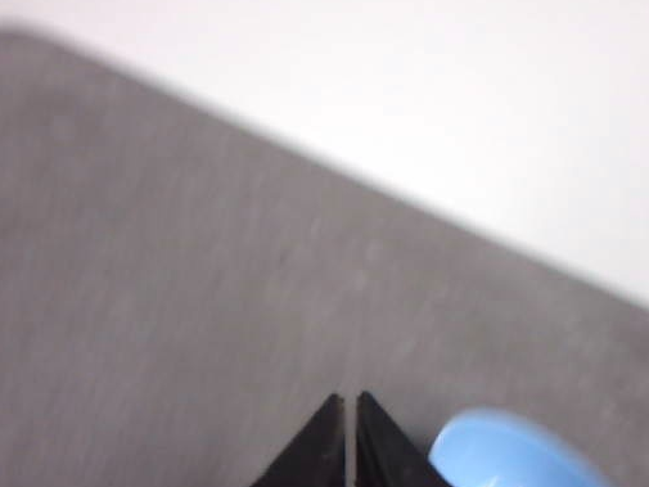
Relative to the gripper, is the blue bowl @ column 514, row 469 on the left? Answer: no
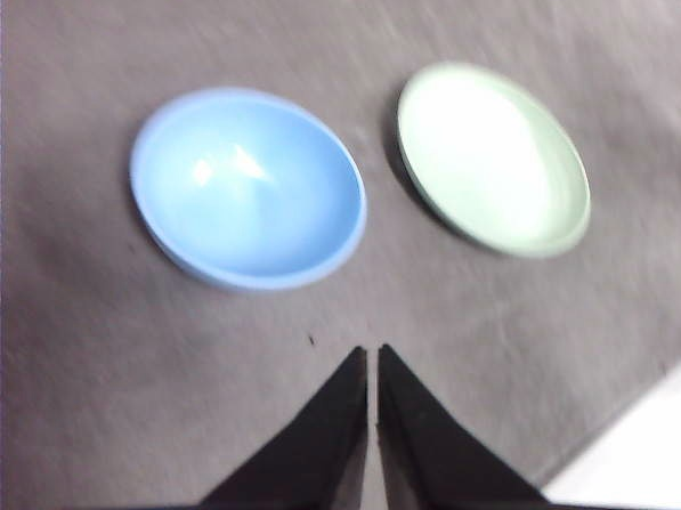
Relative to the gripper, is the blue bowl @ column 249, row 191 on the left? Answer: yes
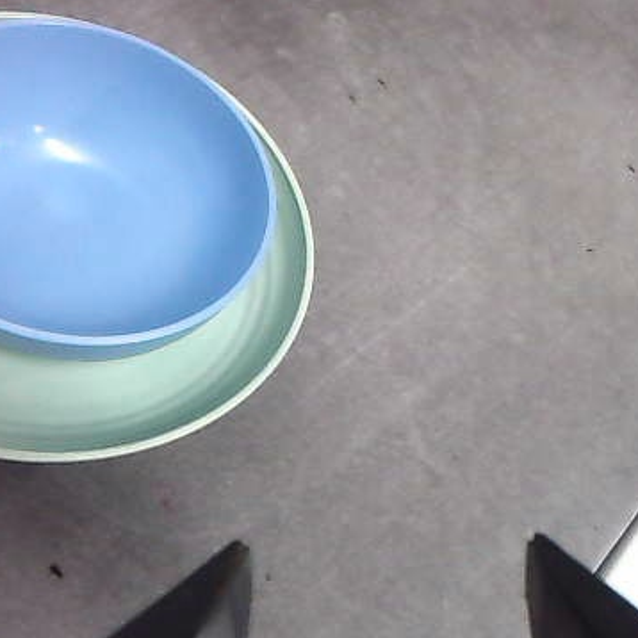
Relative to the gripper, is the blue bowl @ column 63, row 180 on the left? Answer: yes
